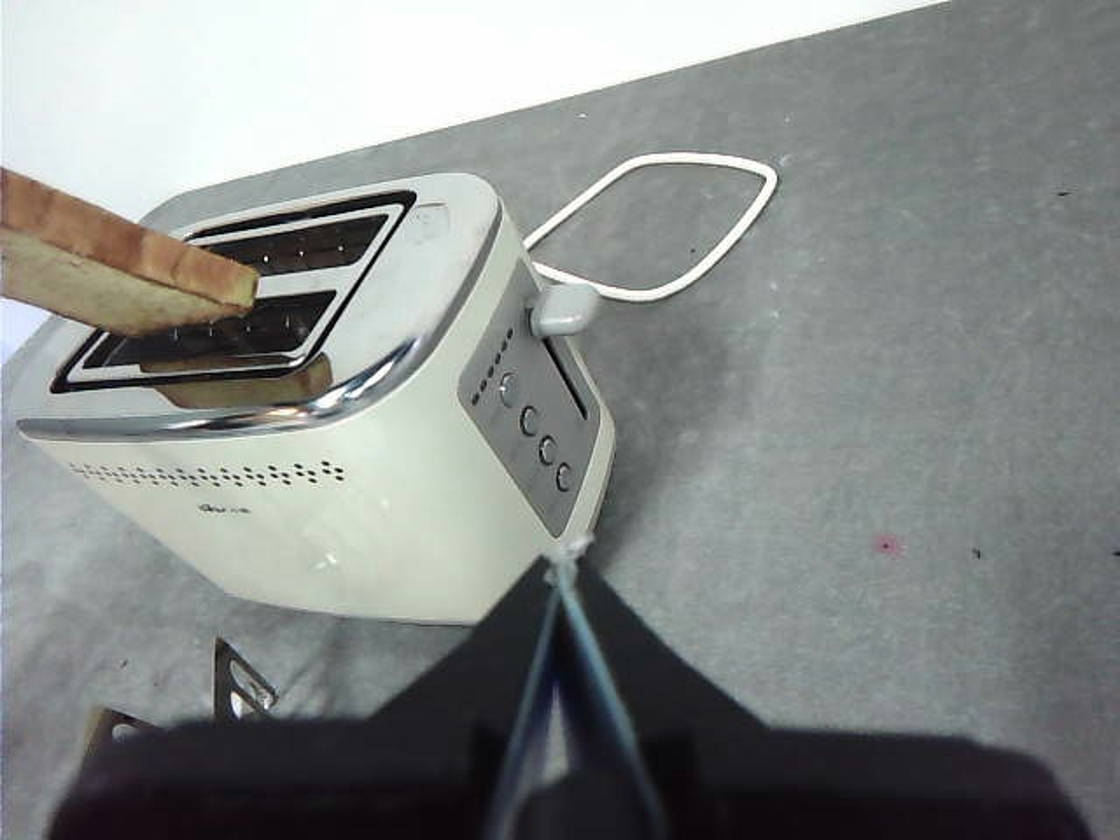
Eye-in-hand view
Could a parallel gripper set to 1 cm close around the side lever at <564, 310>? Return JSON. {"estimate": false}
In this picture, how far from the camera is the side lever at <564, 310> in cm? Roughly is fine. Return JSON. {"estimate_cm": 34}
